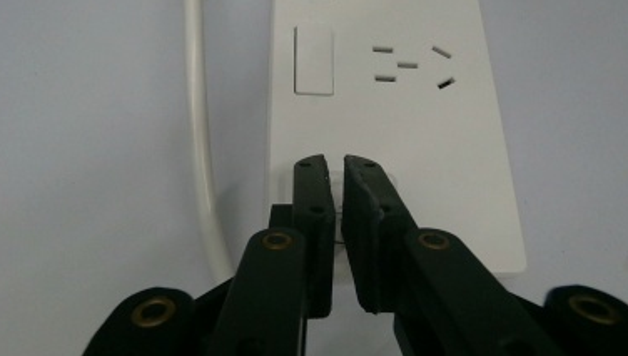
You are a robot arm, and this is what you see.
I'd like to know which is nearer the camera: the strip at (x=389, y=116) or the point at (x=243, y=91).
the strip at (x=389, y=116)
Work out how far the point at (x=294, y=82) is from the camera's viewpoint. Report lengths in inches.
approx. 5.0 inches
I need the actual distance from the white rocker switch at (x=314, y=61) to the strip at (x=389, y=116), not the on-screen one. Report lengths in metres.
approx. 0.034 metres
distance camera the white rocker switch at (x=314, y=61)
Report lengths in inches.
approx. 5.1 inches
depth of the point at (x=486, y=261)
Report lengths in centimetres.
approx. 10.7 centimetres
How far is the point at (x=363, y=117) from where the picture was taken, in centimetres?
approx. 11.1 centimetres
